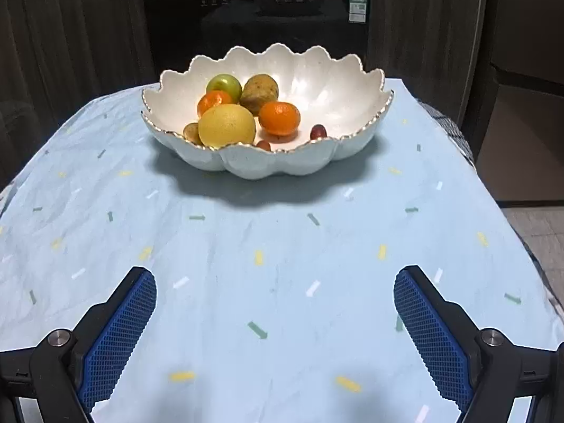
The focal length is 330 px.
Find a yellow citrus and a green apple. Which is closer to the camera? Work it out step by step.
Yellow citrus: pixel (225, 127), depth: about 31.8 cm
Green apple: pixel (224, 85), depth: about 41.0 cm
Compare the depths: 31.8 < 41.0
Closer to the camera: yellow citrus
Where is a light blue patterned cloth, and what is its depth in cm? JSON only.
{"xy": [270, 254], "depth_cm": 25.2}
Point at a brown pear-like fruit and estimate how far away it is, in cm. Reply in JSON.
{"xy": [260, 93], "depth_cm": 40.8}
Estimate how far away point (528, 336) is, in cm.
16.0
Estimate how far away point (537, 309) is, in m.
0.174
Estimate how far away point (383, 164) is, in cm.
33.8
